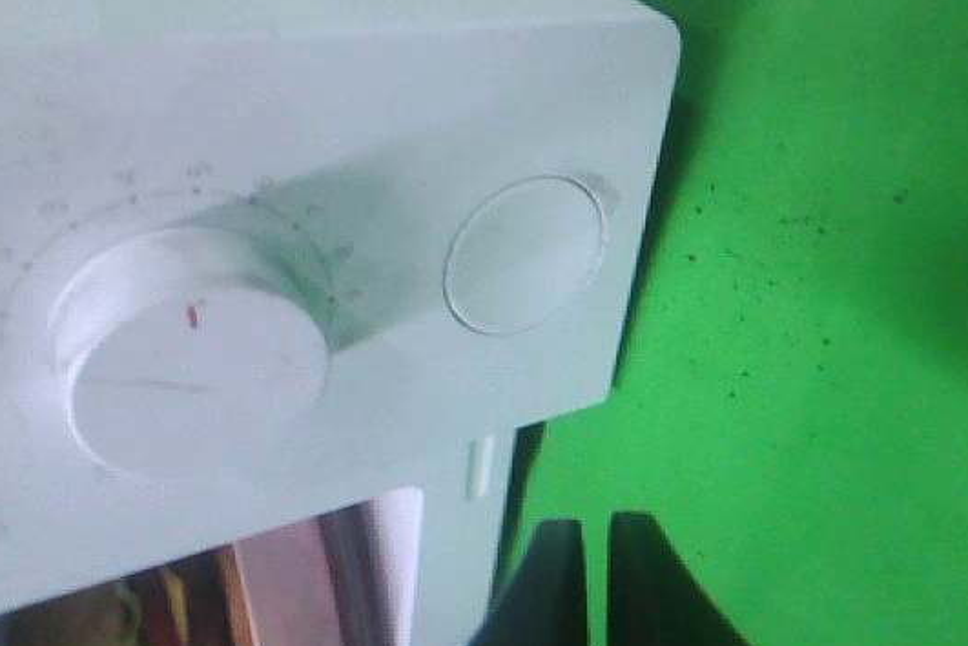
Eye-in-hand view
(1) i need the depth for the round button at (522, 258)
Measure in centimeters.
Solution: 16.9
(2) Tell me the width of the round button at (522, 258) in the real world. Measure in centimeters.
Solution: 3.3
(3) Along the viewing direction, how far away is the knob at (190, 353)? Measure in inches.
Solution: 5.0
